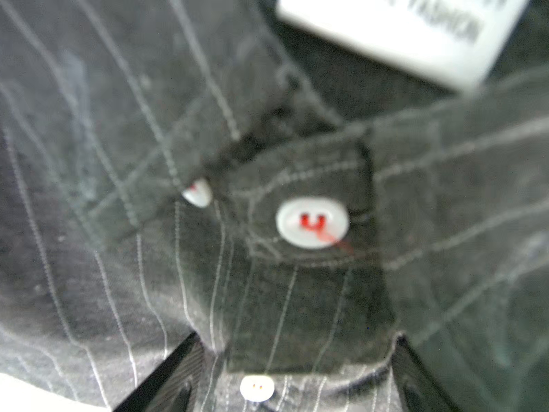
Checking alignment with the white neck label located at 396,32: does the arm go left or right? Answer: For the white neck label located at 396,32, it's right.
